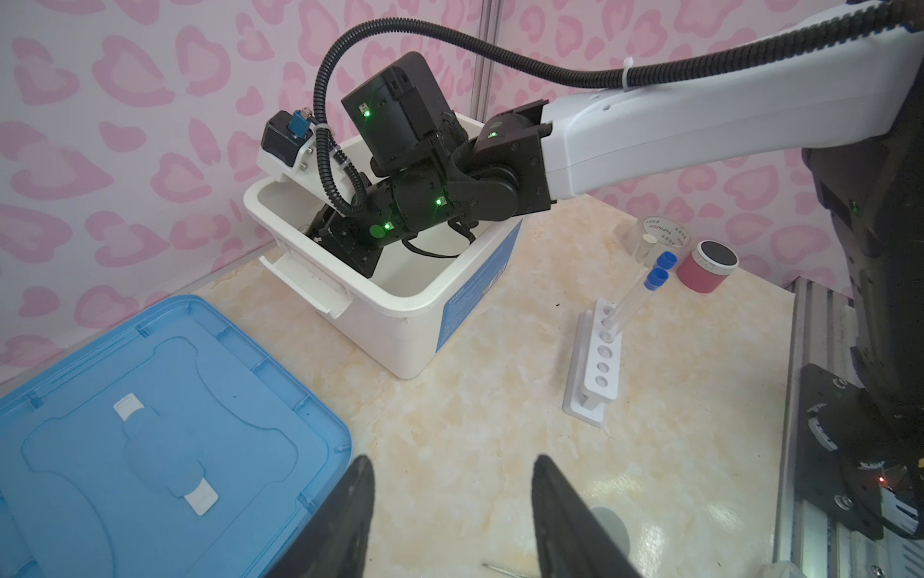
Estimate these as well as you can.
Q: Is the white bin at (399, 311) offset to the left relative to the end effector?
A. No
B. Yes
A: B
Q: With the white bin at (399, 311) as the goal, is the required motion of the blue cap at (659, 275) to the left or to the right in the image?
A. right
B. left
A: B
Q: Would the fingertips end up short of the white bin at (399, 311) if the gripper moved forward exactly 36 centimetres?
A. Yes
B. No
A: B
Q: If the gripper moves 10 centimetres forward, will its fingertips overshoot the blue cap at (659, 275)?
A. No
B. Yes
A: A
